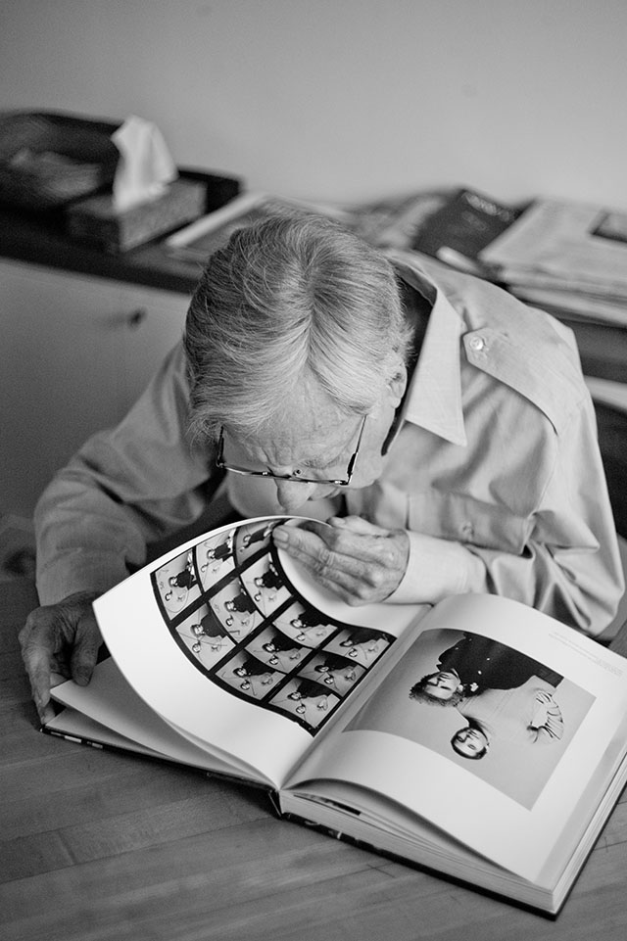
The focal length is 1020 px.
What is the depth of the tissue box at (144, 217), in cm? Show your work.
Edge pixels: (68, 233), (205, 205)
Real size ≈ 27.3 cm
Size in pixels = √((205 − 68)² + (233 − 205)²) = 140 px
Distance from the camera = focal length × real size / size in pixels = 1020 × 27.3 / 140 = 198.9 cm
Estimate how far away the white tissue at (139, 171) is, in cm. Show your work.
Edge pixels: (134, 116), (134, 207)
Real size ≈ 19.1 cm
Size in pixels = 207 − 116 = 91 px
Distance from the camera = focal length × real size / size in pixels = 1020 × 19.1 / 91 = 214.1 cm
